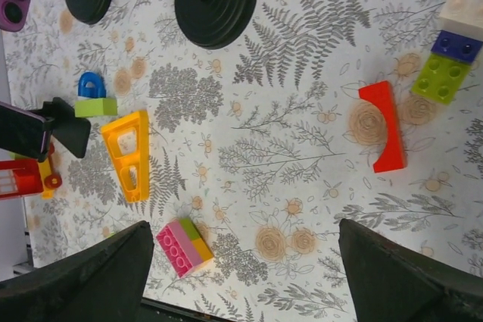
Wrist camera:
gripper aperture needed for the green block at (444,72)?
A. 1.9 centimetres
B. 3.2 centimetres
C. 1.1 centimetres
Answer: B. 3.2 centimetres
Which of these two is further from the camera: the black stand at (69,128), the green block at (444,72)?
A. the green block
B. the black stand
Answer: B. the black stand
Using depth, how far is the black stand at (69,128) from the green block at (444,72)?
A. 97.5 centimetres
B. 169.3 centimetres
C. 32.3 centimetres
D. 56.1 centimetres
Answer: D. 56.1 centimetres
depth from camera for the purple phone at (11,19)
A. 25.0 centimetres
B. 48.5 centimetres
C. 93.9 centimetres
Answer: A. 25.0 centimetres
